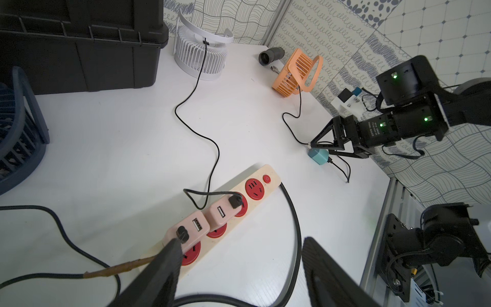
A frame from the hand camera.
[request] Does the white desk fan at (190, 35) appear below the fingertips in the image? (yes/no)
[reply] No.
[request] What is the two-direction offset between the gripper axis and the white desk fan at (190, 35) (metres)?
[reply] Aligning the claw with the white desk fan at (190, 35) in the gripper's frame takes 0.119 m to the left and 0.128 m up.
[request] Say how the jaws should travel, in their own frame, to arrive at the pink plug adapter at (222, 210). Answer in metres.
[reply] It's 0.023 m to the left, 0.058 m down and 0.084 m forward in the gripper's frame.
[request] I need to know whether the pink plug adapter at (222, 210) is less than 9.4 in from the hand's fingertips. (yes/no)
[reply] yes
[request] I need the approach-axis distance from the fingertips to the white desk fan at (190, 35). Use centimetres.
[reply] It's 39.4 cm.
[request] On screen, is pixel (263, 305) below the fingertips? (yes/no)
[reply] Yes.
